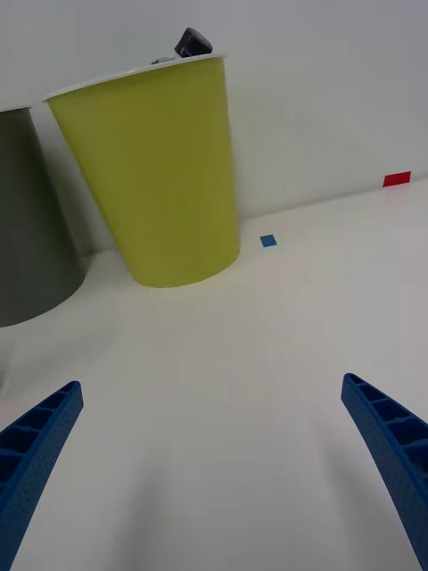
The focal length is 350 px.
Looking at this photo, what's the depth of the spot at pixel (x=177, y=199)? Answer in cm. ~37.7 cm.
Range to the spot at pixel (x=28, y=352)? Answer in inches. ~14.9 in.
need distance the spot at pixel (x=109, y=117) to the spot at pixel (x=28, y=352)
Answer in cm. ~25.9 cm.
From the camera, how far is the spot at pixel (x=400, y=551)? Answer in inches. ~6.6 in.
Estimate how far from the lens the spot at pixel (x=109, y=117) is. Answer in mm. ~325 mm.
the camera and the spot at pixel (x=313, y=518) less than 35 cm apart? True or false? True.
